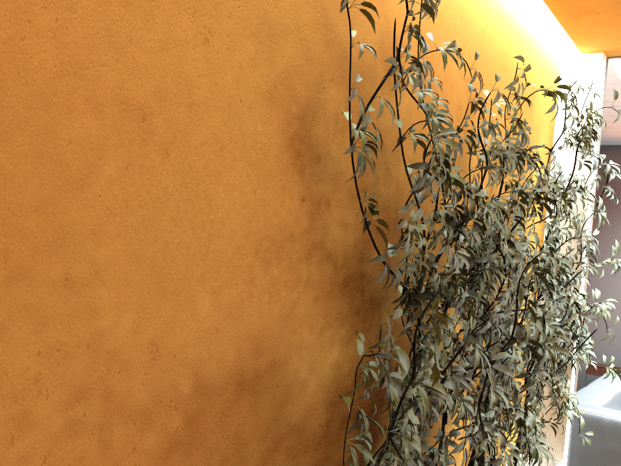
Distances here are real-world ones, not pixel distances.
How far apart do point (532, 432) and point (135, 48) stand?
7.71 feet

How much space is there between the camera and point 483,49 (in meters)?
2.94

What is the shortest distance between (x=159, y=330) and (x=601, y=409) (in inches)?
150

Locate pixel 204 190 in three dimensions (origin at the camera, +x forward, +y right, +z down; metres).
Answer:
(1.53, -0.26, -0.11)

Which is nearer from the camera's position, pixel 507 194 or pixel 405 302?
pixel 405 302

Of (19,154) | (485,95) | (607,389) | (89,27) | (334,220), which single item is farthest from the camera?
(607,389)

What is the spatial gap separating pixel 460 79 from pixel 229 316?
168 cm

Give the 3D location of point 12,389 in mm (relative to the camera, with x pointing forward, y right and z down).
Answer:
(1156, -561, 294)

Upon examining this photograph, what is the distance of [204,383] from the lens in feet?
5.15

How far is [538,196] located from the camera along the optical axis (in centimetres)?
248

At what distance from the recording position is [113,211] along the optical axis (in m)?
1.31

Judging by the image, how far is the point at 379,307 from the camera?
2.29 m

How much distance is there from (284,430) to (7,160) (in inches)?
45.1

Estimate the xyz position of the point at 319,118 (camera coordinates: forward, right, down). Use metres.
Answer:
(1.90, 0.03, -0.35)

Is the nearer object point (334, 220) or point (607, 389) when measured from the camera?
point (334, 220)

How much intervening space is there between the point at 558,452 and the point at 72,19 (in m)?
3.81

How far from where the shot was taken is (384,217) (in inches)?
89.5

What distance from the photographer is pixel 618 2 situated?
3.16m

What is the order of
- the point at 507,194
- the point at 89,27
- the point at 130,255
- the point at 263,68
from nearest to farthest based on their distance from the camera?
1. the point at 89,27
2. the point at 130,255
3. the point at 263,68
4. the point at 507,194

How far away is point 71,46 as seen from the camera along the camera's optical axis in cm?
121

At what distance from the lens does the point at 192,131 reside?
1479 millimetres

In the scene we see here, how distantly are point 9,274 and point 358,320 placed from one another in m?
1.29

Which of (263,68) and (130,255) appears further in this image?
(263,68)
